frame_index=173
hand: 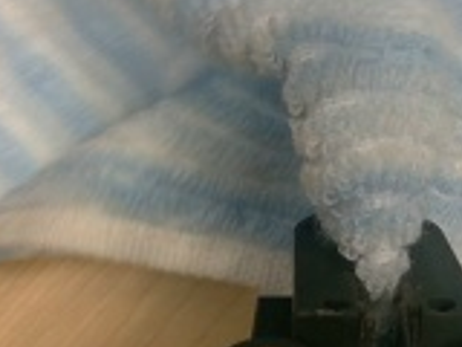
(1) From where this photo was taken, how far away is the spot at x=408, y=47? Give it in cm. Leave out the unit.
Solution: 11.6
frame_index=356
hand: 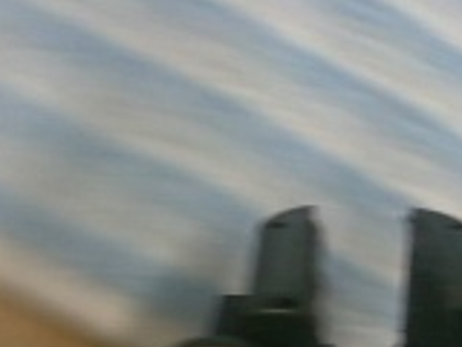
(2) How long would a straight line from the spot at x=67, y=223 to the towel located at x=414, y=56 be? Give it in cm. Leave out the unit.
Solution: 9.1
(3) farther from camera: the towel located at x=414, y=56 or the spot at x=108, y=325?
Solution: towel located at x=414, y=56
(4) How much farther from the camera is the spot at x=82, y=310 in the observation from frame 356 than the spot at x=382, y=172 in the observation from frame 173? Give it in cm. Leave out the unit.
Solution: 3.4
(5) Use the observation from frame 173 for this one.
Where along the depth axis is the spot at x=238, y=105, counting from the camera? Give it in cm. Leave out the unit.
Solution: 15.1
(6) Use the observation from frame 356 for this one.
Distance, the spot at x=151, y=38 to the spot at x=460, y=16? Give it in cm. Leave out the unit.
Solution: 7.7
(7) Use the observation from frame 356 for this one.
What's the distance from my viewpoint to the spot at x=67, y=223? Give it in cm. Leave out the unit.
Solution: 13.7
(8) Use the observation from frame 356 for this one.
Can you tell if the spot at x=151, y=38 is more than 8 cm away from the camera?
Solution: Yes
